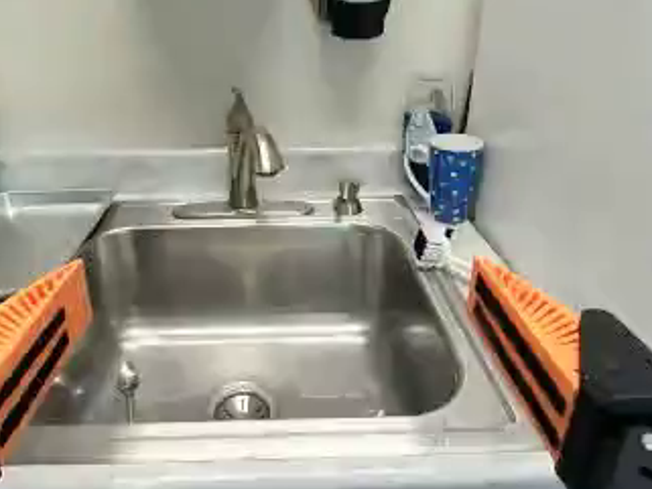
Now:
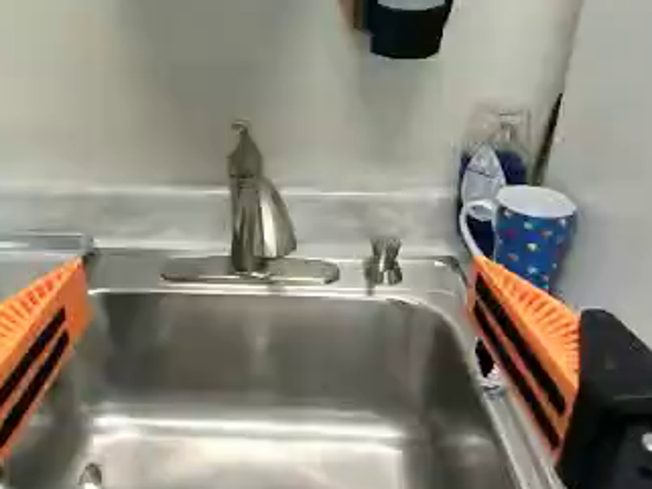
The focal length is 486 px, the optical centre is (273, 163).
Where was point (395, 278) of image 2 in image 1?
[356, 210]
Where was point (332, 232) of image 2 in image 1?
[306, 179]
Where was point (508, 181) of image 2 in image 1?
[438, 131]
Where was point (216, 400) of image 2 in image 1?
[220, 313]
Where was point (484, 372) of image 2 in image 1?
[420, 259]
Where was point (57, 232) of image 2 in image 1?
[83, 188]
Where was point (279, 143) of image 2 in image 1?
[263, 108]
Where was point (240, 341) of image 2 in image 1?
[237, 266]
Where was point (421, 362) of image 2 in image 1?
[377, 273]
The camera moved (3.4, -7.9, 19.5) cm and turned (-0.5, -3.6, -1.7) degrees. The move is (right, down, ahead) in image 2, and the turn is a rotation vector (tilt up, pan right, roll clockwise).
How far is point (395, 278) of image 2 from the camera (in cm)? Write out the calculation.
Match in image 1: (356, 210)
Lens distortion: small
Corrected for the turn = (356, 210) rotated by (0.5, 3.6, 1.7) degrees = (386, 209)
Disparity in y = 209 − 278 = -69 px
Pixels from centre = 209 − 163 = 46 px
Depth = (focal length × move down − pixels from centre × move ahead) ÷ disparity = (486 × (-7.9) − 46 × 19.5) ÷ (-69) = (-3839.4 − 897) ÷ (-69) = -4736.4 ÷ (-69) = 68.6 cm
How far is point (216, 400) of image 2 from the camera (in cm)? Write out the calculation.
Match in image 1: (220, 313)
Lens distortion: small
Corrected for the turn = (220, 313) rotated by (0.5, 3.6, 1.7) degrees = (247, 306)
Disparity in y = 306 − 400 = -94 px
Pixels from centre = 306 − 163 = 143 px
Depth = (focal length × move down − pixels from centre × move ahead) ÷ disparity = (486 × (-7.9) − 143 × 19.5) ÷ (-94) = (-3839.4 − 2788.5) ÷ (-94) = -6627.9 ÷ (-94) = 70.5 cm
